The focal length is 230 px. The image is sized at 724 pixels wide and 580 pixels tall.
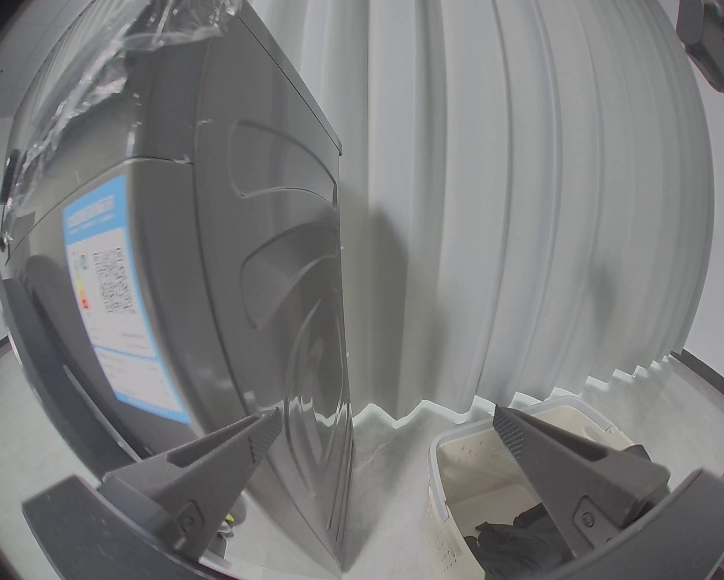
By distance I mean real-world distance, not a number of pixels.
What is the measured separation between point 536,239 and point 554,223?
0.074 m

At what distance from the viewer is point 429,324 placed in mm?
682

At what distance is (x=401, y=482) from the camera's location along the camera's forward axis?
0.522 meters

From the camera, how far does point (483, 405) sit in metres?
0.757

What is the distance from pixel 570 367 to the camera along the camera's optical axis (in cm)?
69.1

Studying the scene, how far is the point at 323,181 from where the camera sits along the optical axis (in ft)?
0.977

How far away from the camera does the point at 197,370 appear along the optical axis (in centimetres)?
8.7

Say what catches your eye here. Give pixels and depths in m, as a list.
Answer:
- basket (471, 477): 0.387 m
- machine (224, 292): 0.108 m

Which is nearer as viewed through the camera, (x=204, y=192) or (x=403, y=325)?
(x=204, y=192)

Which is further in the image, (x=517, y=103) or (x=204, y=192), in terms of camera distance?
(x=517, y=103)

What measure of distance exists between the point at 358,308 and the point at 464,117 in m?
0.618

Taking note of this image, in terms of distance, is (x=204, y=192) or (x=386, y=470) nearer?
(x=204, y=192)

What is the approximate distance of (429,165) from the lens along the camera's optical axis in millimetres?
520

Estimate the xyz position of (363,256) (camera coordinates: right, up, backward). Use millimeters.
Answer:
(4, 93, -634)

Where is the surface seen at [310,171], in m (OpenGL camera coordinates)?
(-0.059, 0.132, -0.238)

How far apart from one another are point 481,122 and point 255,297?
2.203 ft

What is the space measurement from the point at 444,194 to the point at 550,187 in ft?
1.018

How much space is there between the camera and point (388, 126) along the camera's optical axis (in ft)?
1.667
